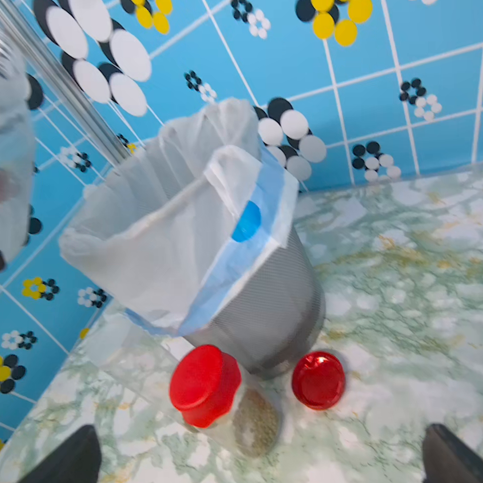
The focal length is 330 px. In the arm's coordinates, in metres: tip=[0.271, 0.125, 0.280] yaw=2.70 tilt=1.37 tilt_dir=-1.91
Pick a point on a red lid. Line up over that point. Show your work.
Red lid: pixel (205, 381)
Where the gripper would land: below the image
Gap right in the image ≈ -0.124 m
Gap up in the image ≈ 0.128 m
Image right, in the arm's axes = (cos(yaw), sin(yaw)) = (cos(2.70), sin(2.70)) = (-0.904, 0.427)
Image up, in the arm's axes = (-sin(yaw), cos(yaw)) = (-0.427, -0.904)
Move = gap right · image right + gap up · image up = -0.124 · (-0.904, 0.427) + 0.128 · (-0.427, -0.904) = (0.057, -0.169) m
New position = tip + move = (0.271, 0.125) + (0.057, -0.169) = (0.328, -0.044) m
Length of the move = √(0.057² + (-0.169)²) = 0.178 m
Lined up to begin with (within 0.02 m)? 0.178 ≥ 0.02, so no
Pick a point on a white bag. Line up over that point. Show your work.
White bag: pixel (152, 240)
Where the gripper would land: below the image
Gap right in the image ≈ -0.105 m
Gap up in the image ≈ 0.174 m
Image right, in the arm's axes = (cos(yaw), sin(yaw)) = (cos(2.70), sin(2.70)) = (-0.904, 0.427)
Image up, in the arm's axes = (-sin(yaw), cos(yaw)) = (-0.427, -0.904)
Move = gap right · image right + gap up · image up = -0.105 · (-0.904, 0.427) + 0.174 · (-0.427, -0.904) = (0.021, -0.202) m
New position = tip + move = (0.271, 0.125) + (0.021, -0.202) = (0.292, -0.077) m
Length of the move = √(0.021² + (-0.202)²) = 0.203 m
Lined up to begin with (within 0.02 m)? 0.203 ≥ 0.02, so no
